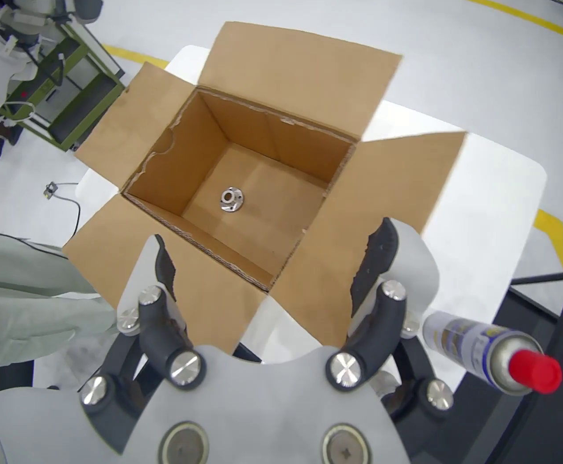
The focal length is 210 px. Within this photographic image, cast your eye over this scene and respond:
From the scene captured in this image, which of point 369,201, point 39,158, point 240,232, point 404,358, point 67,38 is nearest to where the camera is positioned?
point 404,358

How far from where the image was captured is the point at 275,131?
1.157 ft

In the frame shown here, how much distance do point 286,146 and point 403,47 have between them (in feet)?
5.180

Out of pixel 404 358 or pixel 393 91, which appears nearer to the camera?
pixel 404 358

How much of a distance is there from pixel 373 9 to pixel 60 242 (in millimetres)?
2789

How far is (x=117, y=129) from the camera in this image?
34.2cm

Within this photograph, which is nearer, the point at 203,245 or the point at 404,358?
the point at 404,358

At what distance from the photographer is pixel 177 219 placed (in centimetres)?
39.5

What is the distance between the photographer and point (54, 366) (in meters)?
1.109

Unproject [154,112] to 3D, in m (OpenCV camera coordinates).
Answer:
(-0.226, -0.210, 0.346)

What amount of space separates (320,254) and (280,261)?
0.599ft

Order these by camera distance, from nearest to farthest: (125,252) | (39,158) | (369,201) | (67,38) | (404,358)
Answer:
(404,358) → (369,201) → (125,252) → (67,38) → (39,158)

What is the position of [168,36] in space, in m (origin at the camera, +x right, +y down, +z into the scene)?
(-1.001, -1.738, 1.658)

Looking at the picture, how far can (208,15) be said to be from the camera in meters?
1.652

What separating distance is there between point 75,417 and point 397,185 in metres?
0.517

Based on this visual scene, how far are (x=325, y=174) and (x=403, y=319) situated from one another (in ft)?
1.190

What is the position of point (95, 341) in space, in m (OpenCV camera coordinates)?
(-1.061, 0.629, 1.124)

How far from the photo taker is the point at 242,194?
459mm

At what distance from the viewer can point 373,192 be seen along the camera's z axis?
0.225 metres

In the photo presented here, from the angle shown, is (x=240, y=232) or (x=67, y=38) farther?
(x=67, y=38)

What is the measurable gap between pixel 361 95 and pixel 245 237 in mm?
315

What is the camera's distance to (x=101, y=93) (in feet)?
4.555

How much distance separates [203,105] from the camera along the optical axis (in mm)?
378
